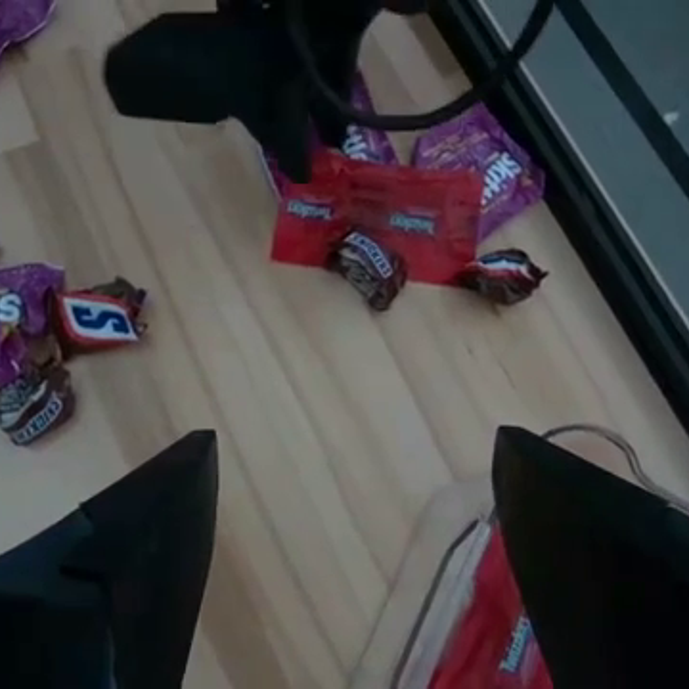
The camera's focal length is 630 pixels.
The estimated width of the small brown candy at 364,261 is two centimetres.
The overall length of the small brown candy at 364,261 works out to four centimetres.
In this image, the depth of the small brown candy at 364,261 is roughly thirty-two centimetres.
